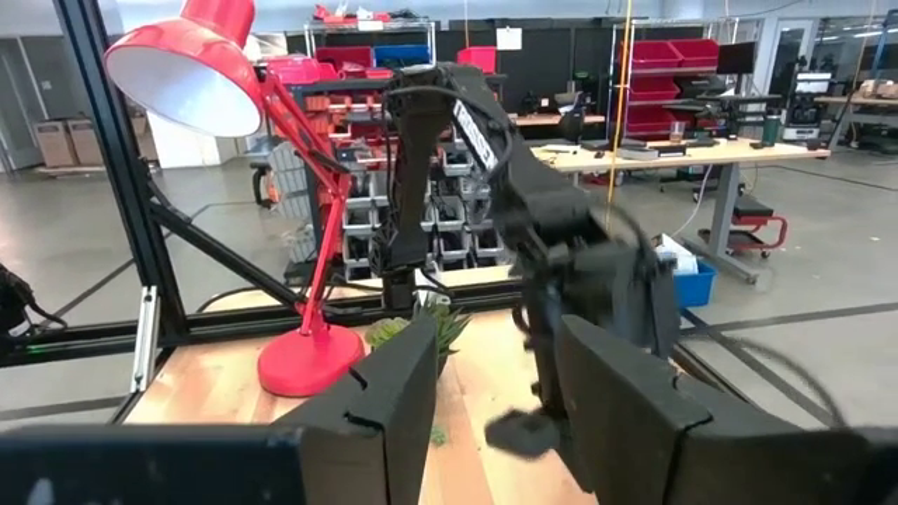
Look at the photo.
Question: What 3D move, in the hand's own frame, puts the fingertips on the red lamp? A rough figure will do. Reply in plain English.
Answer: 237 millimetres to the left, 71 millimetres up and 310 millimetres forward to get there.

